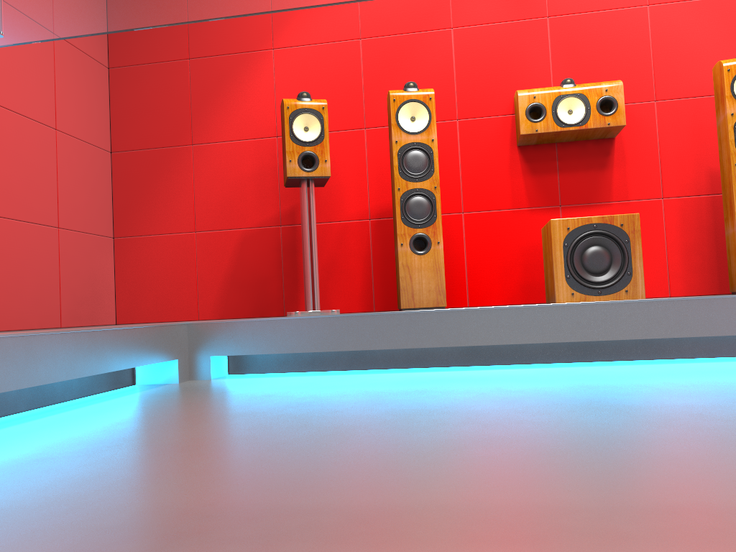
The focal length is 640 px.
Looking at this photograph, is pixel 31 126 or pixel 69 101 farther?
pixel 69 101

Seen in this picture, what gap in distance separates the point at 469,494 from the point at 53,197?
2.92 m

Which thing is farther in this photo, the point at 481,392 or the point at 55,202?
the point at 55,202

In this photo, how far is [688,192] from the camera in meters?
3.20

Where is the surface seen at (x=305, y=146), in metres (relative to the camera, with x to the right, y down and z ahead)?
(-0.29, -0.60, 2.95)

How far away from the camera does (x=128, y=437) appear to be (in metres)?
1.48

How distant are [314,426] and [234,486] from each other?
50 centimetres

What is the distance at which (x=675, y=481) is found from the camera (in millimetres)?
914

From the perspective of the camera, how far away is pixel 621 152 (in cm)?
326

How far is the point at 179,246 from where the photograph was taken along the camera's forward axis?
362 centimetres

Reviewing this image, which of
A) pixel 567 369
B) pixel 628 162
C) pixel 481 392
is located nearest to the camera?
pixel 481 392

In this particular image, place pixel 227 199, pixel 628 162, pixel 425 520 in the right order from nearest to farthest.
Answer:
pixel 425 520 < pixel 628 162 < pixel 227 199

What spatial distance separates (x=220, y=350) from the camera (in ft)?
8.94

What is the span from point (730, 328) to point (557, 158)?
4.18 feet

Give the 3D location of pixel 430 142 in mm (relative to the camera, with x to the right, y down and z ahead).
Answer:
(284, -601, 2875)

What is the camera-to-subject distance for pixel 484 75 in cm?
339

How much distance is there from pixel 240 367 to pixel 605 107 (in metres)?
2.25

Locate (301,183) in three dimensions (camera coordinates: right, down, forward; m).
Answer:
(-0.31, -0.43, 3.00)

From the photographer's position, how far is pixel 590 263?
2.67 meters

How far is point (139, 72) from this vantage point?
370cm

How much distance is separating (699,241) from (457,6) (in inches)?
69.0

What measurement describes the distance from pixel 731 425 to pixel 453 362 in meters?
1.53
